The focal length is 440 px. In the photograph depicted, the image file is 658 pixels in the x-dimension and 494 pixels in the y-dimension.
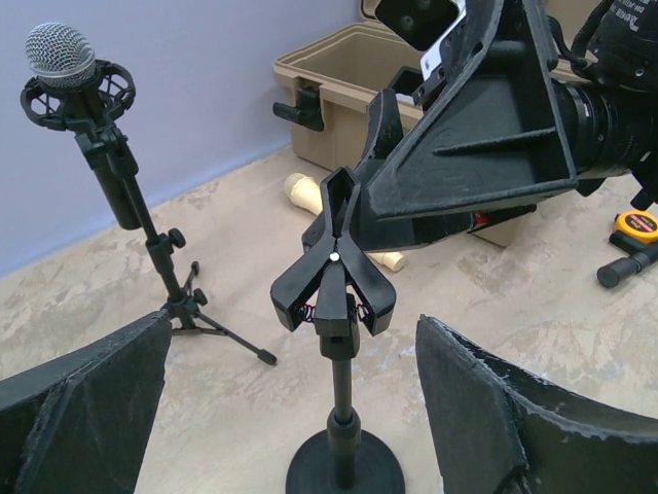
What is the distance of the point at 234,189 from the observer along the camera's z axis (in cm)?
74.8

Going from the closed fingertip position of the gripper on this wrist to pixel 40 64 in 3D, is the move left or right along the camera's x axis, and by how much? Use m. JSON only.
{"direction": "left", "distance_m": 0.219}

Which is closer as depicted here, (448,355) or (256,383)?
(448,355)

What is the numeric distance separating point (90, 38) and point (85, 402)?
62.0 centimetres

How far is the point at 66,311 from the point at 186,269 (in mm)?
162

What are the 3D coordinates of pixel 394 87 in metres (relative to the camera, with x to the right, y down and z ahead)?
(0.111, -0.272, 0.762)

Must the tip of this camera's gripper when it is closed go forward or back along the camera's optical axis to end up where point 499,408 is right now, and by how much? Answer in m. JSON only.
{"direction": "back", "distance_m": 0.066}

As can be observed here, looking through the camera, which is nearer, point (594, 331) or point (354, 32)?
point (594, 331)

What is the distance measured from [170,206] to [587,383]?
628mm

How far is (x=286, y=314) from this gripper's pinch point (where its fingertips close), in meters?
0.030

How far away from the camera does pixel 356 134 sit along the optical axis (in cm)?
66.7

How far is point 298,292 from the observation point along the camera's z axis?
7.00 inches

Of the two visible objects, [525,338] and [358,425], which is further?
[525,338]

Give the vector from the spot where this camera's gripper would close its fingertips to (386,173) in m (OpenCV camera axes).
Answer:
(0.034, -0.054, 0.022)

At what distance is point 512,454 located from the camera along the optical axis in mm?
76

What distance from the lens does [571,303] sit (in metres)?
0.555

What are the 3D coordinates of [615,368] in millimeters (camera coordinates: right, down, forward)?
(314, 134, 488)

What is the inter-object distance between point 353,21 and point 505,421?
873 mm

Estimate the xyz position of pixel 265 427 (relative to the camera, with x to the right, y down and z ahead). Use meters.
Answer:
(-0.066, 0.186, 0.451)

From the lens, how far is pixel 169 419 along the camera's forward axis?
1.506 feet

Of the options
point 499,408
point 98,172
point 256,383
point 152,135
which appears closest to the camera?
point 499,408

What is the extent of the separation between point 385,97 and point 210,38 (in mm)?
506

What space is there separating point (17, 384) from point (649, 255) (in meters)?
0.687

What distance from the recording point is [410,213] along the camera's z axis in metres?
0.167

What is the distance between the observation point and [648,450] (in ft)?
0.153

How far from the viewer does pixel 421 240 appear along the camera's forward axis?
0.209 metres

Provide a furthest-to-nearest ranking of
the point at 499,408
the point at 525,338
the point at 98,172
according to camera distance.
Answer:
the point at 525,338
the point at 98,172
the point at 499,408
